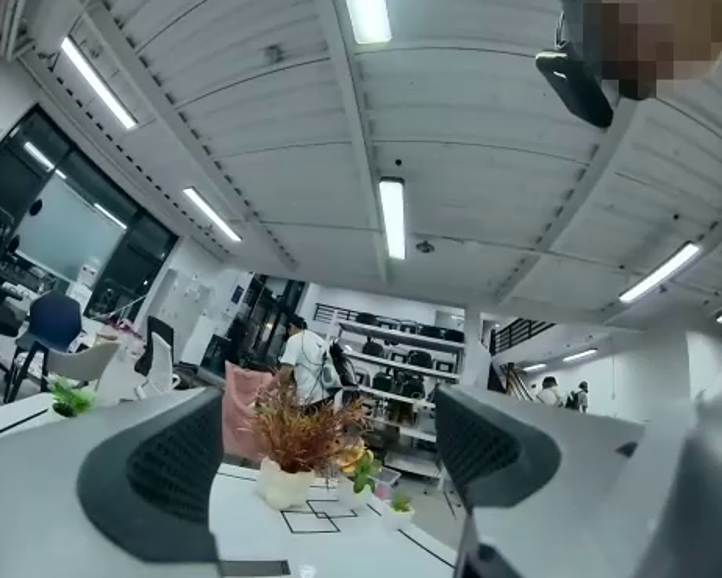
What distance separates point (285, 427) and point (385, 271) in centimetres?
314.1

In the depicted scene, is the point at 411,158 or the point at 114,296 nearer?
the point at 411,158

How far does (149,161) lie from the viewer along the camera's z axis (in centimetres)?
229.4

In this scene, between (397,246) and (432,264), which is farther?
(432,264)

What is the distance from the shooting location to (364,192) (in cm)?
209.6

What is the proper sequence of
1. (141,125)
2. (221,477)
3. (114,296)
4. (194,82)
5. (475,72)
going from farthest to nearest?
(114,296)
(141,125)
(194,82)
(475,72)
(221,477)

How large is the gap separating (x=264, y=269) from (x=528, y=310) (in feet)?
15.351

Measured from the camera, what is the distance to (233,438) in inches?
61.74

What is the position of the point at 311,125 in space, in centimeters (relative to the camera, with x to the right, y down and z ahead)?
(-39.0, -138.9, 171.2)

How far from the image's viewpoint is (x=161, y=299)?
10.351 ft

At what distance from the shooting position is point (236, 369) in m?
1.956

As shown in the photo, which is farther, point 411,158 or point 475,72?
point 411,158

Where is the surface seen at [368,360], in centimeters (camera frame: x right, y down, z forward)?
(10.8, 99.8, 326.6)

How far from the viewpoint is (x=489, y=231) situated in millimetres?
2436

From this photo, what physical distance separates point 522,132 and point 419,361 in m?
2.838

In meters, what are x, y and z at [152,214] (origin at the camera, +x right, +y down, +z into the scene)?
(-3.658, -1.288, 3.108)

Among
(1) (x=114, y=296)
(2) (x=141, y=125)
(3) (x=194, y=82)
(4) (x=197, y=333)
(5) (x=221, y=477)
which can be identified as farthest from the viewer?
(4) (x=197, y=333)

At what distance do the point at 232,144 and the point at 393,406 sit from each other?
3959mm

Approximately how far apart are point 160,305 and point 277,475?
13.770 feet

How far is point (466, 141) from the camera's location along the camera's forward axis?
5.172 ft

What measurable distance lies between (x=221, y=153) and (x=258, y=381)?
2.528 meters

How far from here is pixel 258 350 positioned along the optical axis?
5248mm

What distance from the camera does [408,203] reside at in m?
2.354
